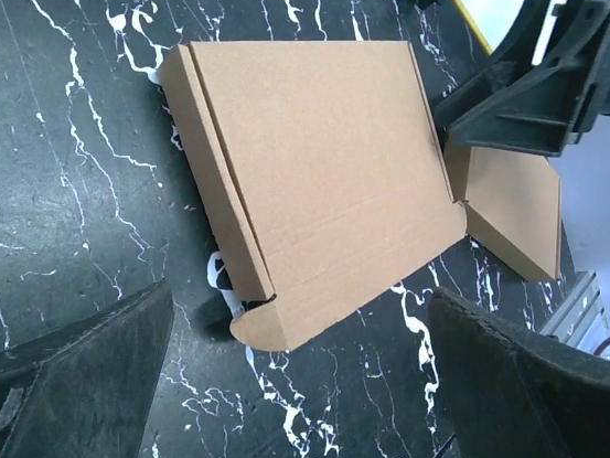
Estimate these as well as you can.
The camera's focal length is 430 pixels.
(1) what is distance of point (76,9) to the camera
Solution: 20.6 cm
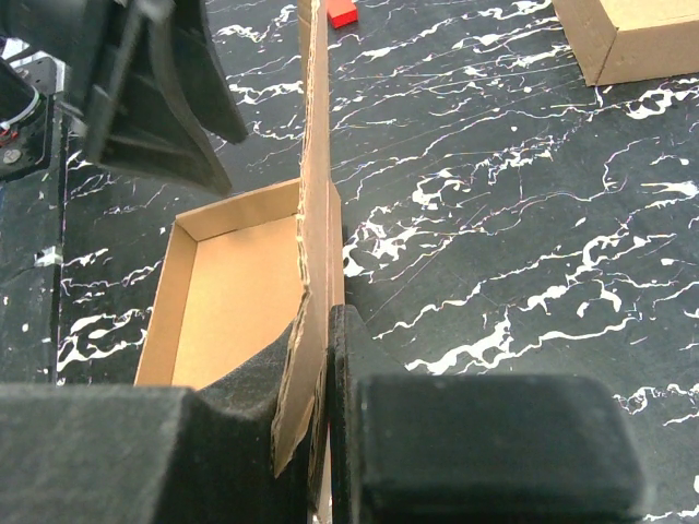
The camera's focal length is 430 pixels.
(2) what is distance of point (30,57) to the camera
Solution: 55.8 cm
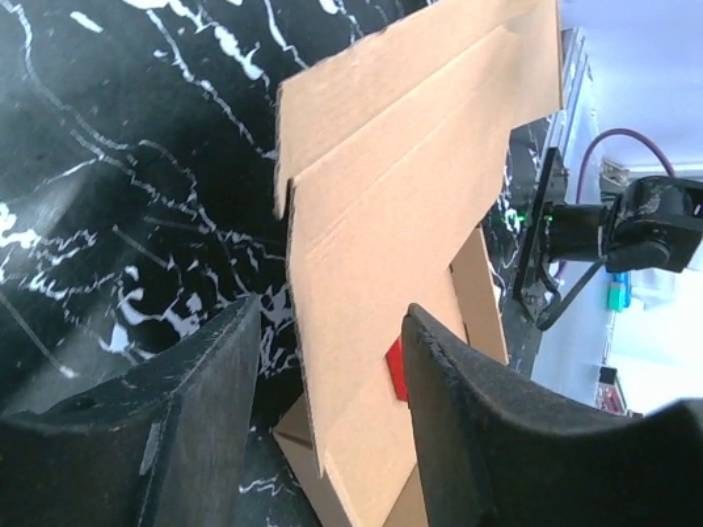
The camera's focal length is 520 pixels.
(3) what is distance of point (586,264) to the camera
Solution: 77.6 cm
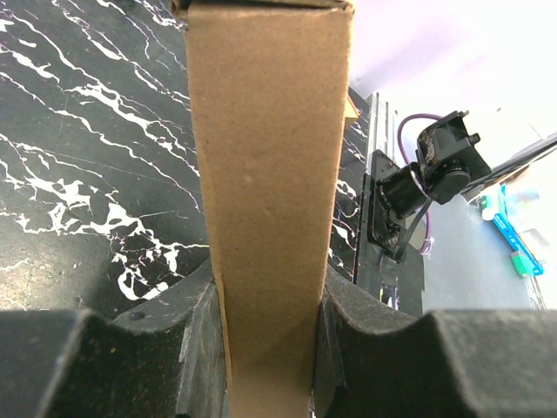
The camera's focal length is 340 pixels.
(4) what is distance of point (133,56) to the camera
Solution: 33.8 cm
